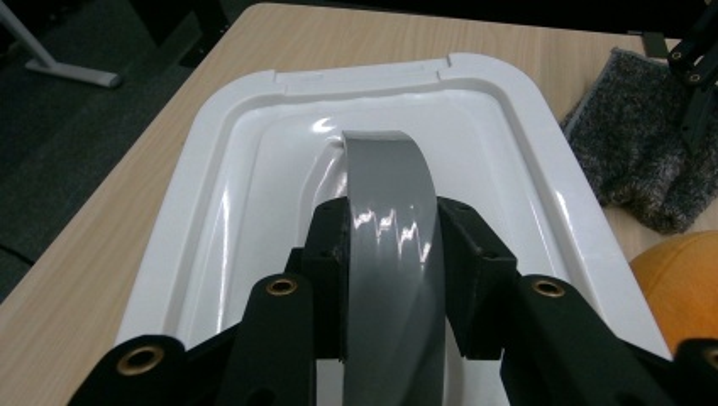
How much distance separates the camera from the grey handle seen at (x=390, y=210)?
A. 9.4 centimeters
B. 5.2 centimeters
A.
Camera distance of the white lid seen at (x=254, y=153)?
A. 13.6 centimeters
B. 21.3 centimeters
B.
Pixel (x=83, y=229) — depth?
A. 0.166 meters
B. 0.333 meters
B.
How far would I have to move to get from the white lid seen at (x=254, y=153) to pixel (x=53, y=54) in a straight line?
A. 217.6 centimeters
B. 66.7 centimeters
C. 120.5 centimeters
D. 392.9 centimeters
A.
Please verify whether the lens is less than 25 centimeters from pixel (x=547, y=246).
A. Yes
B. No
A.
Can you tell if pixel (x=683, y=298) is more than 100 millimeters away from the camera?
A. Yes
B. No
A.
